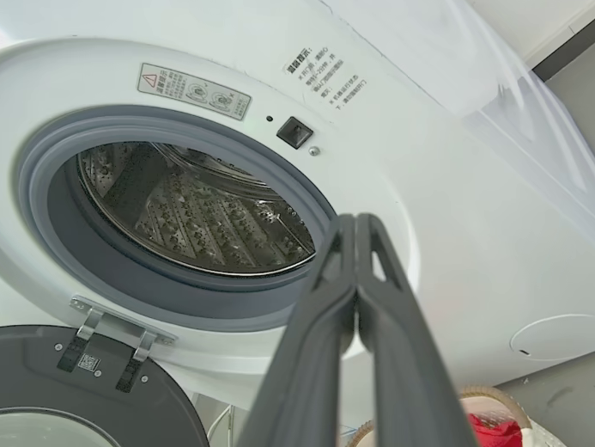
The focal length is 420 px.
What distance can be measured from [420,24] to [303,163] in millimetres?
167

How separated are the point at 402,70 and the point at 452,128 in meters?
0.058

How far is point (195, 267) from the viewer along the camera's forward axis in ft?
2.144

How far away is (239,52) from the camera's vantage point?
0.274 meters

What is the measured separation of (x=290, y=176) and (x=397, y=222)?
0.347 ft

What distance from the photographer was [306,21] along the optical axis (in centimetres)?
25.2

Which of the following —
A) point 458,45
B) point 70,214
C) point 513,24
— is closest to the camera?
point 458,45

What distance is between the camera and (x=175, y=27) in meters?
0.270

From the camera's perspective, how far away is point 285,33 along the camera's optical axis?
0.854 ft

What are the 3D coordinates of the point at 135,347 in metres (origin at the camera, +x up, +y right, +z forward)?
(-0.169, -0.221, 0.615)

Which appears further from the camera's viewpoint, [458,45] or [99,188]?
[99,188]

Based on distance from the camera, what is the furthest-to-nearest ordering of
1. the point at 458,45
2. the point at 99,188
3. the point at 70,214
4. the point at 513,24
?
the point at 513,24 > the point at 99,188 > the point at 70,214 > the point at 458,45

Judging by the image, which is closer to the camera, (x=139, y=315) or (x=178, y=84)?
(x=178, y=84)

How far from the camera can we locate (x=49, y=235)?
0.489 metres

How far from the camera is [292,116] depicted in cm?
32.6

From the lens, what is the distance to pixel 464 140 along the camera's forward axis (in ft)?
0.968

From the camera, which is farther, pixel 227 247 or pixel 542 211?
pixel 227 247

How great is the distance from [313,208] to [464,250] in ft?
0.481

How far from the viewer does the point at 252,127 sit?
1.123 feet

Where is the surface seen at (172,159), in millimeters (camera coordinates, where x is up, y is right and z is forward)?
(129, -247, 862)

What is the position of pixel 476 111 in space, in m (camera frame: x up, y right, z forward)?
(0.092, 0.144, 0.323)

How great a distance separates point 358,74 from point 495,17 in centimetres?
68.1

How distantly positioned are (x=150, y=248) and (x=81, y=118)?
0.296 metres
